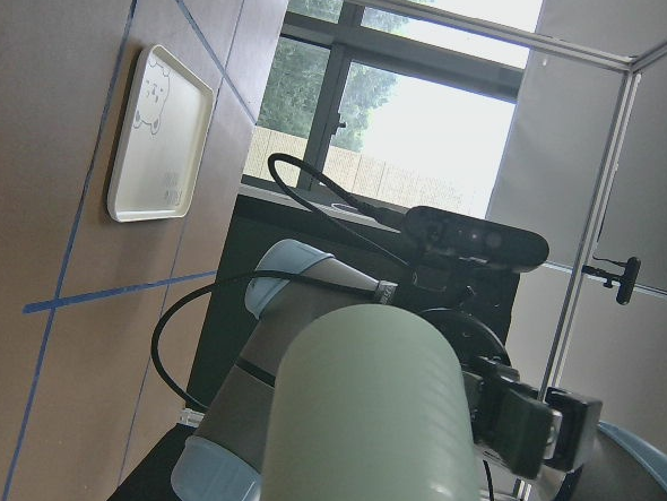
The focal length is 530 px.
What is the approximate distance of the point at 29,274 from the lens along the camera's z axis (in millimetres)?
502

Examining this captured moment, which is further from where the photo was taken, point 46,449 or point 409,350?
point 46,449

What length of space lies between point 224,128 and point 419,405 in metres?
1.01

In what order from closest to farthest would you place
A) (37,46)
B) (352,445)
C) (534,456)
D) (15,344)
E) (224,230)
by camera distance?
(352,445) < (534,456) < (37,46) < (15,344) < (224,230)

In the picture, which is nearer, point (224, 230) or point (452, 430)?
point (452, 430)

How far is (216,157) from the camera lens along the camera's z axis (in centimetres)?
106.2

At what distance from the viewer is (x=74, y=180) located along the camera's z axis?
0.54 m

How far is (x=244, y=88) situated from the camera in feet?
3.78

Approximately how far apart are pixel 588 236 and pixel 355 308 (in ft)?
4.40

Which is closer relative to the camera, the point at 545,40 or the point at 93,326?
the point at 93,326

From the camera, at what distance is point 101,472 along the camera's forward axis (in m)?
0.86

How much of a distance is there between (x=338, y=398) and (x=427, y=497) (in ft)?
0.10

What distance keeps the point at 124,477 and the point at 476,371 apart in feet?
3.13

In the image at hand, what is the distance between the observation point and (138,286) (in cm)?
80.7

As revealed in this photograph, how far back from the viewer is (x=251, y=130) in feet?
4.36

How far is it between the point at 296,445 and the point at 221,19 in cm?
88.3

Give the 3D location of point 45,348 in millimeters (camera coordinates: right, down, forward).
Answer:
(-313, 107, 569)

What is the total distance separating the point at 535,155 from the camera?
8.384ft

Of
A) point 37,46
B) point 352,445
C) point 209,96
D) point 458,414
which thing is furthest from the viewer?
point 209,96

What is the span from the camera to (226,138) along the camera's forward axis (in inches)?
43.52

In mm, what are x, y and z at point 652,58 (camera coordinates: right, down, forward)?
(771, -464, 1271)

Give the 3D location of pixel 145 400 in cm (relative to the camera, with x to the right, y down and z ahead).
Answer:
(-36.0, 28.8, 100.3)

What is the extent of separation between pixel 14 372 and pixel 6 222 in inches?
6.57
